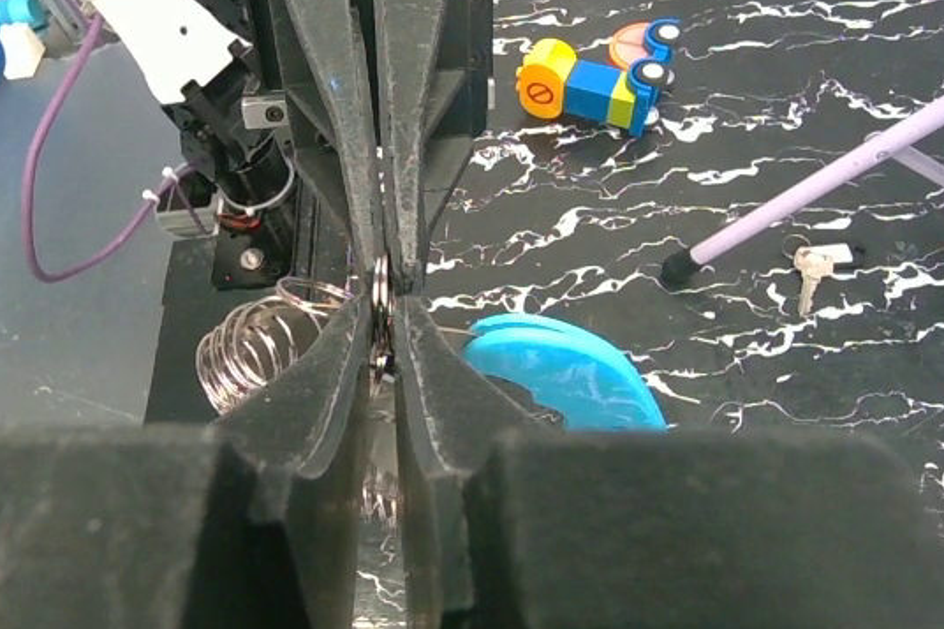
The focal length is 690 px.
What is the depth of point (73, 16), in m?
0.791
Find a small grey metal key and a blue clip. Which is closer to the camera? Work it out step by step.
Small grey metal key: pixel (812, 265), depth ≈ 48.0 cm
Blue clip: pixel (576, 376), depth ≈ 15.5 cm
Comparison: 15.5 < 48.0
Answer: blue clip
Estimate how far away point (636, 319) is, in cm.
48.4
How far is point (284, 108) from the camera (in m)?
0.213
